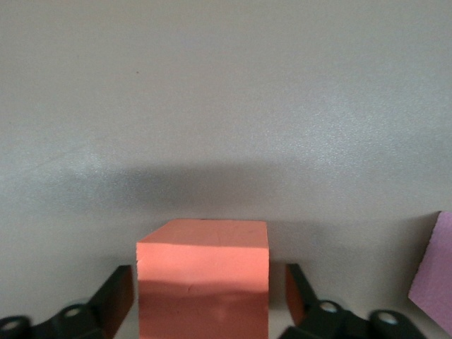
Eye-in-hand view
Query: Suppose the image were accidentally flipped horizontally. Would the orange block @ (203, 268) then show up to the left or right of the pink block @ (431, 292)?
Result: Right
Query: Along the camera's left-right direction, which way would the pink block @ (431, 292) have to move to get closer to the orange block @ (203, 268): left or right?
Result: Left
